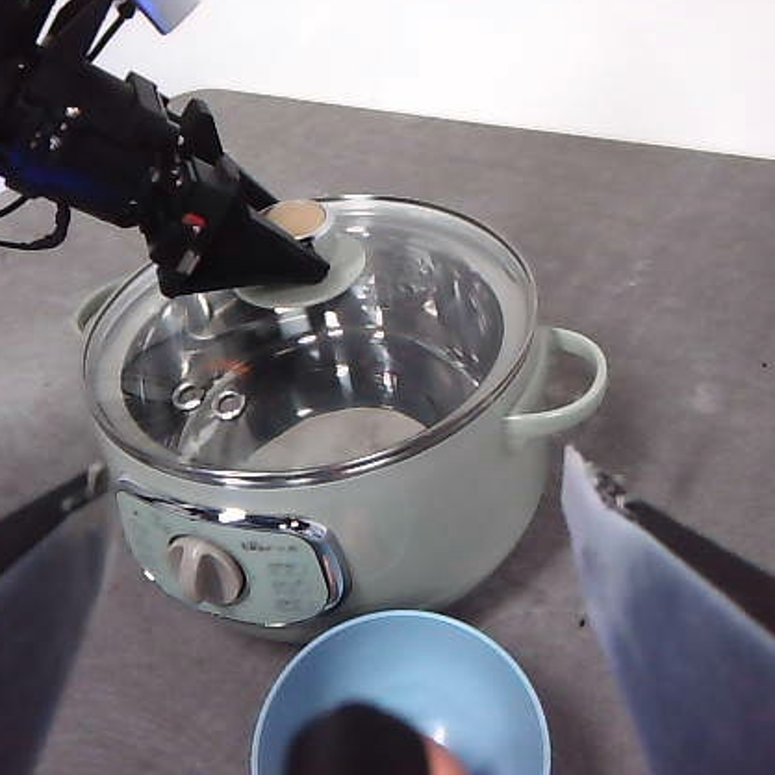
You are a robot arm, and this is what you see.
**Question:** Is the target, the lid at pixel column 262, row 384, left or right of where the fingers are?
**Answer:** I'd say left.

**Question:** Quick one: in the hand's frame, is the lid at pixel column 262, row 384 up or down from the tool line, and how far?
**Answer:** Move the gripper 5.8 in down.

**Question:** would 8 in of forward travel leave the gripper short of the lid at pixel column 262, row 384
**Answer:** Yep

